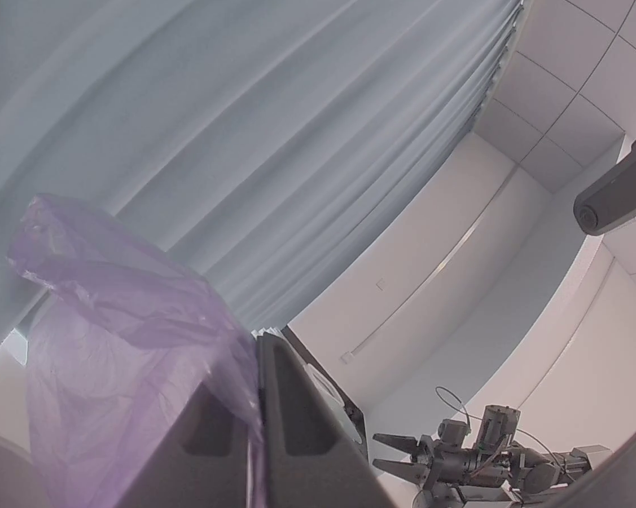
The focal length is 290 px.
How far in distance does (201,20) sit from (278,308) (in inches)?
63.30

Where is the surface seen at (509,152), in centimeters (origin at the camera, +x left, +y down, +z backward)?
(-190.8, -87.5, -257.3)

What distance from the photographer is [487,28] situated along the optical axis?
105.7cm

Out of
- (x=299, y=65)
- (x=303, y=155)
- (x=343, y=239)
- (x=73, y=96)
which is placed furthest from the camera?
(x=343, y=239)

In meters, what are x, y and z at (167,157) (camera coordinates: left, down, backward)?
(0.196, -0.123, -0.336)

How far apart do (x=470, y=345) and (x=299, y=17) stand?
228.7 centimetres

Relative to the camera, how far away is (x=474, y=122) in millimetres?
2547

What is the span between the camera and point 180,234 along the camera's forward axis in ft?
1.651

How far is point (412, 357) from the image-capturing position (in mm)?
2441

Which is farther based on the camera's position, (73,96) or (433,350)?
(433,350)

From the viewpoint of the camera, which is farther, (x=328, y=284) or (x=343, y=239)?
(x=328, y=284)

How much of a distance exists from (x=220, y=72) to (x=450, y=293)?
2.553 metres

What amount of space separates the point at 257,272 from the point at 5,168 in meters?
0.861

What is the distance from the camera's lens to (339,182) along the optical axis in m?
0.982

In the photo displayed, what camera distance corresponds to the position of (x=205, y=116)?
338mm

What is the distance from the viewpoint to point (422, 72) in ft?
2.751

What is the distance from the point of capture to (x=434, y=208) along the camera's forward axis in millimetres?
2551

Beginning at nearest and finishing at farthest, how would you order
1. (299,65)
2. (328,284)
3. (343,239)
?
(299,65) < (343,239) < (328,284)

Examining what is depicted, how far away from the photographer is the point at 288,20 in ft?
1.094

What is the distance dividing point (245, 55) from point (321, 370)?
7.986 ft

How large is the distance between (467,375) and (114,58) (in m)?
2.163

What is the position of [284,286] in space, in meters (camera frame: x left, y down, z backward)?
(0.163, 0.165, -1.480)
